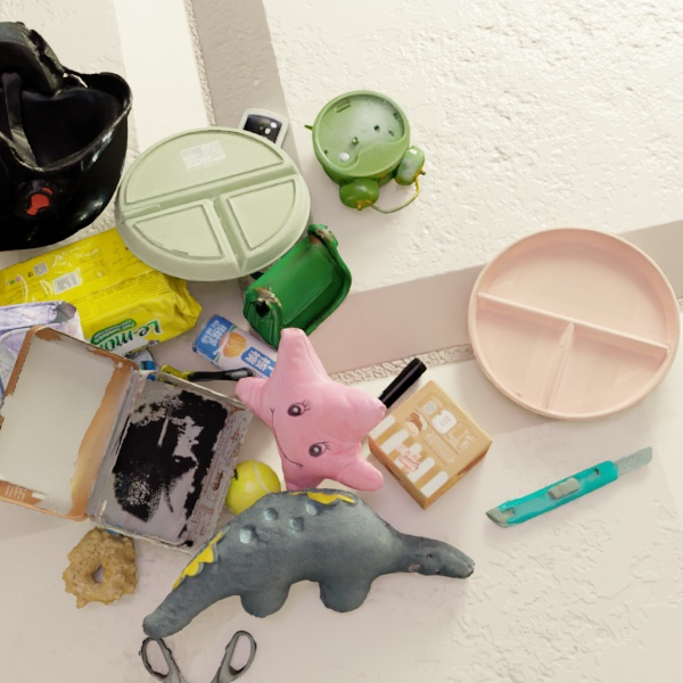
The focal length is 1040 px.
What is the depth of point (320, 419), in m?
1.064
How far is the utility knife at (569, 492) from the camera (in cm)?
112.7
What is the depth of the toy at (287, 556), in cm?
108.8
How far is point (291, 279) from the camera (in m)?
1.142
